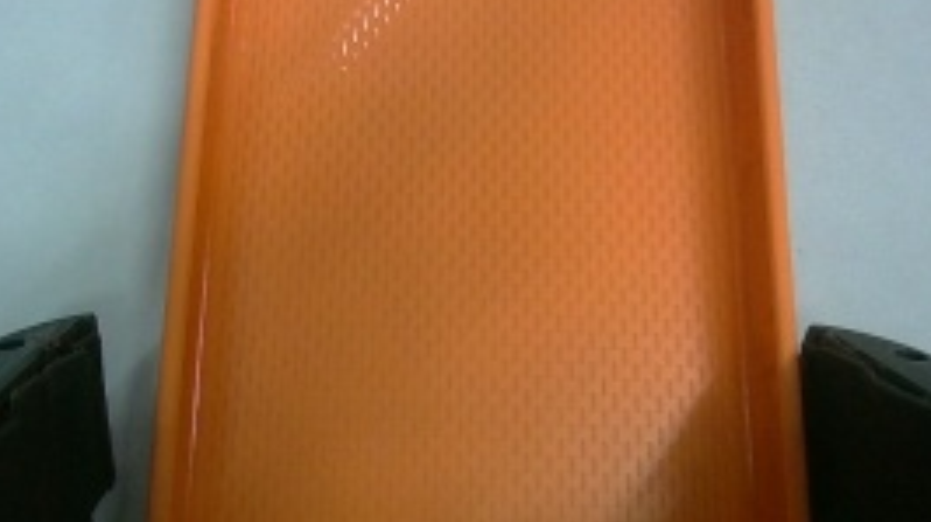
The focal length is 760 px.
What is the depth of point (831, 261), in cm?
10.3
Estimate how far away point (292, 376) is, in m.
0.097
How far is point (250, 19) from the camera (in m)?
0.107
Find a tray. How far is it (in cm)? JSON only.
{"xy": [481, 516], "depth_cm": 9.4}
